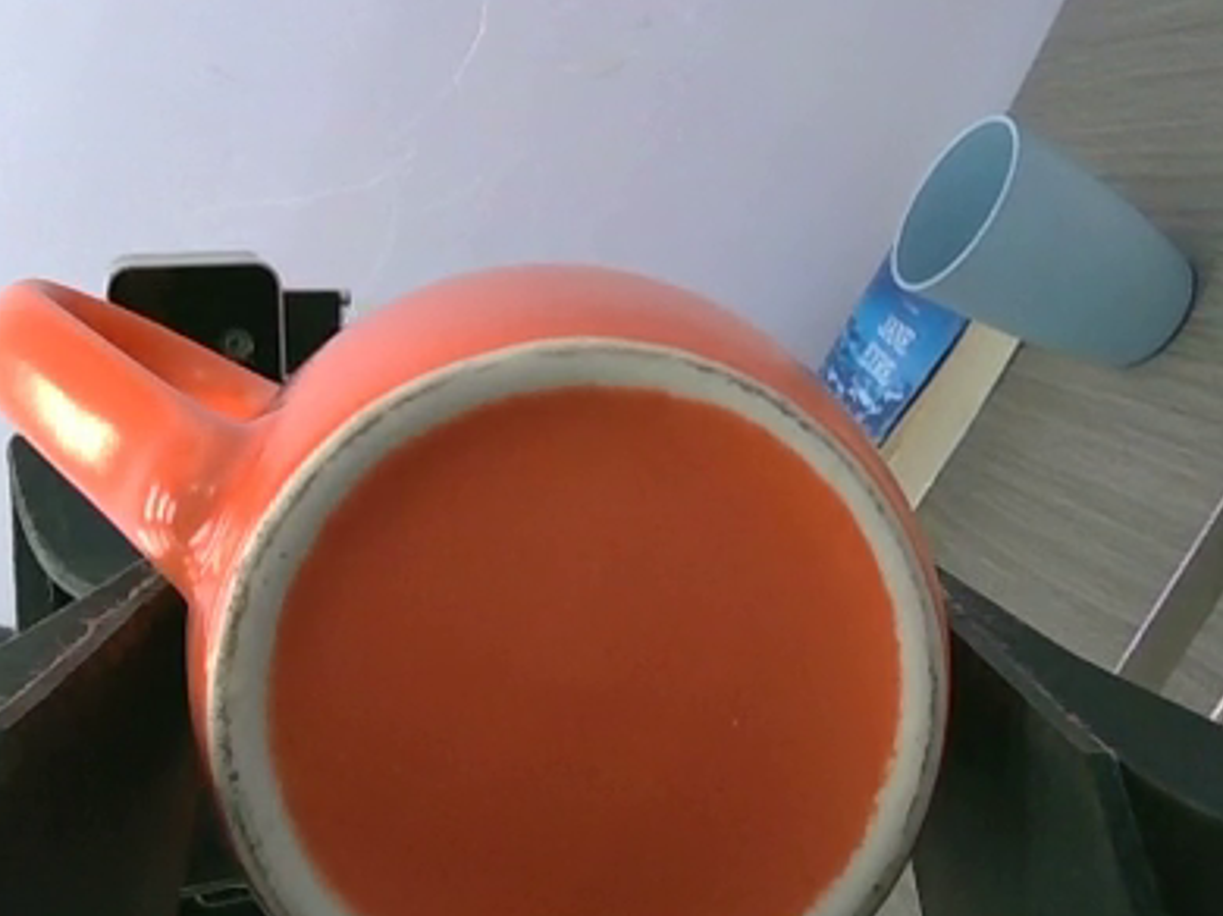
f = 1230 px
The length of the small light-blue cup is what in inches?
~4.7 in
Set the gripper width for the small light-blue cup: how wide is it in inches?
~2.7 in
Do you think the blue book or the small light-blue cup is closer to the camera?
the small light-blue cup
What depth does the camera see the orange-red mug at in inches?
~3.7 in
